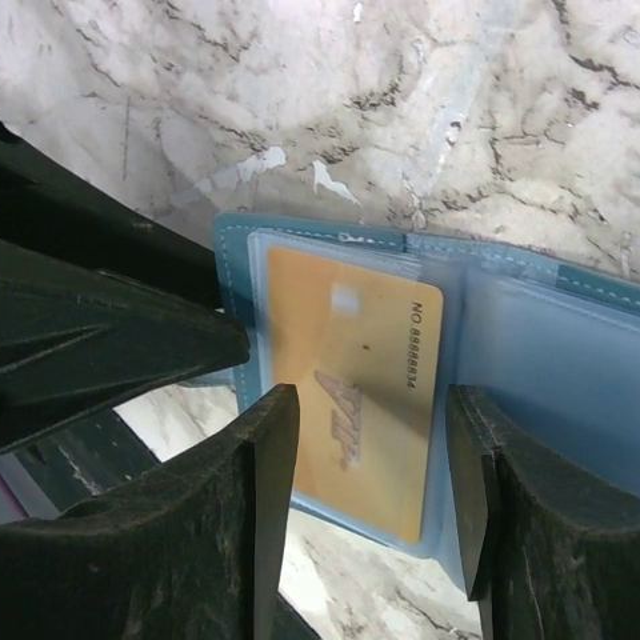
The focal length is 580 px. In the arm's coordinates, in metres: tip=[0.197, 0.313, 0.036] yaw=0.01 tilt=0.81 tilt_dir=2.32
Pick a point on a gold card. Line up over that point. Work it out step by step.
Gold card: pixel (355, 319)
Where the gripper would land: (395, 382)
Error right in the picture: about -0.012 m
Error up in the picture: about 0.017 m
Picture right, in the arm's axes = (cos(yaw), sin(yaw)) = (cos(0.01), sin(0.01)) = (1.000, 0.010)
Picture up, in the arm's axes = (-sin(yaw), cos(yaw)) = (-0.010, 1.000)
Move = error right * picture right + error up * picture up = -0.012 * (1.000, 0.010) + 0.017 * (-0.010, 1.000) = (-0.012, 0.017) m
Target = tip + move = (0.197, 0.313) + (-0.012, 0.017) = (0.185, 0.330) m
Length of the move = sqrt((-0.012)^2 + 0.017^2) = 0.021 m
Lined up before the move (within 0.02 m)? 0.021 >= 0.02, so no
